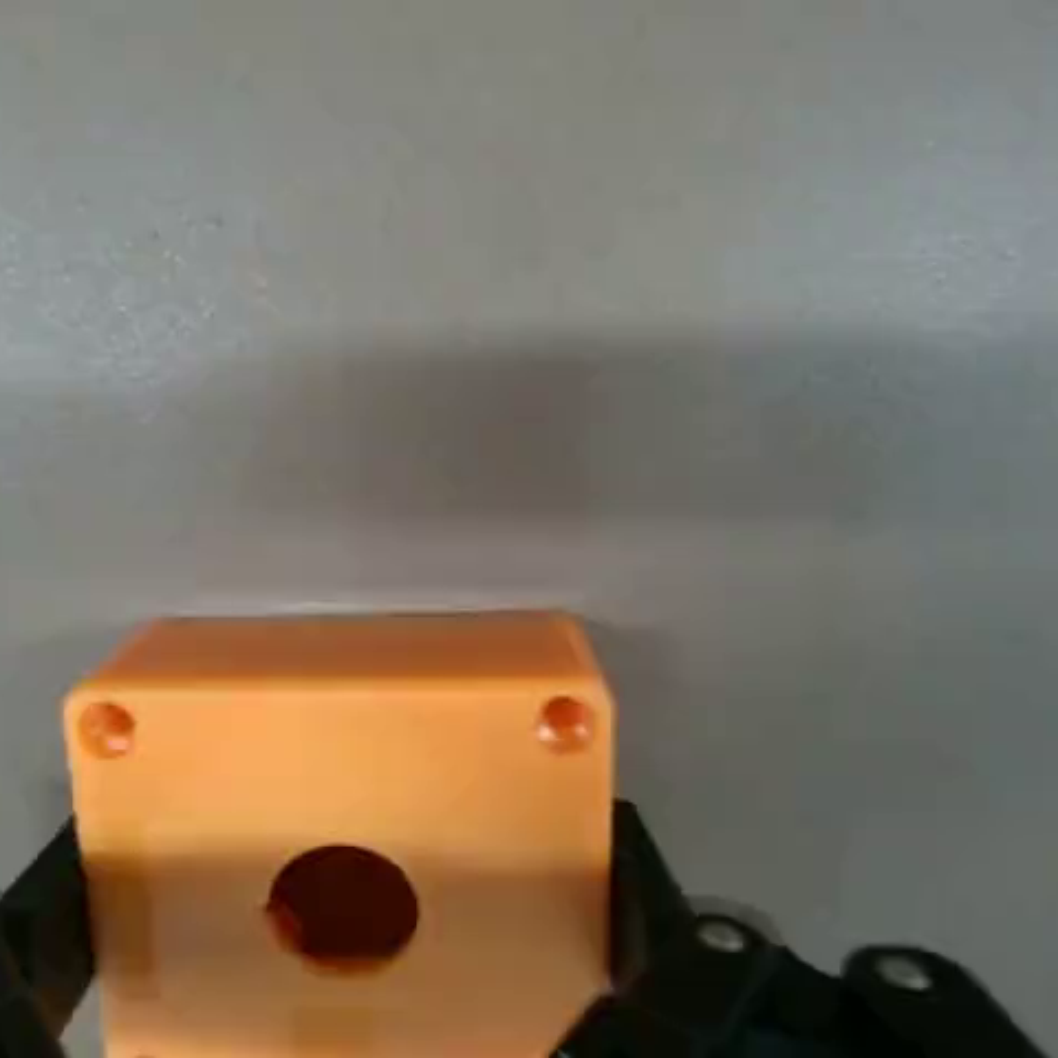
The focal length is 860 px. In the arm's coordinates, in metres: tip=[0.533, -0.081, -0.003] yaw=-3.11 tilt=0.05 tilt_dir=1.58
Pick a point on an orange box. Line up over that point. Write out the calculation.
Orange box: at (342, 816)
Where the gripper would land: (366, 818)
Gap right in the image: about 0.000 m
Gap up in the image: about 0.019 m
Image right, in the arm's axes = (cos(yaw), sin(yaw)) = (cos(-3.11), sin(-3.11)) = (-1.000, -0.032)
Image up, in the arm's axes = (-sin(yaw), cos(yaw)) = (0.032, -1.000)
Move = gap right * image right + gap up * image up = 0.000 * (-1.000, -0.032) + 0.019 * (0.032, -1.000) = (0.001, -0.019) m
New position = tip + move = (0.533, -0.081) + (0.001, -0.019) = (0.534, -0.100) m
Distance to move = sqrt(0.001^2 + (-0.019)^2) = 0.019 m
Lined up before the move (within 0.02 m)? 0.019 < 0.02, so yes
